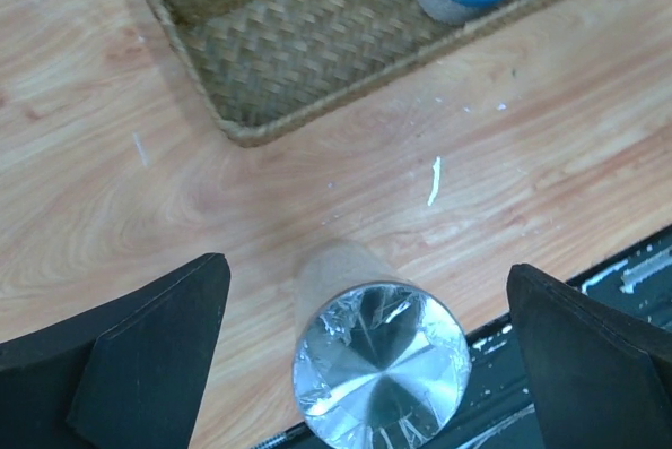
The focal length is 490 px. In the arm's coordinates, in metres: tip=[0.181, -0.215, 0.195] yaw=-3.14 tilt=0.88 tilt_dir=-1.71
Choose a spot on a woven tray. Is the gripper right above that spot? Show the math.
Woven tray: pixel (297, 24)
Where the gripper would land: (324, 231)
Offset right in the image ~ -0.021 m
Offset up in the image ~ 0.136 m
Image right, in the arm's axes = (cos(yaw), sin(yaw)) = (cos(-3.14), sin(-3.14)) = (-1.000, -0.002)
Image up, in the arm's axes = (-sin(yaw), cos(yaw)) = (0.002, -1.000)
Move = offset right * image right + offset up * image up = -0.021 * (-1.000, -0.002) + 0.136 * (0.002, -1.000) = (0.021, -0.136) m
Goal = tip + move = (0.181, -0.215) + (0.021, -0.136) = (0.202, -0.351) m
Length of the move = sqrt(0.021**2 + (-0.136)**2) = 0.138 m
Lined up (within 0.02 m)? 0.138 >= 0.02, so no
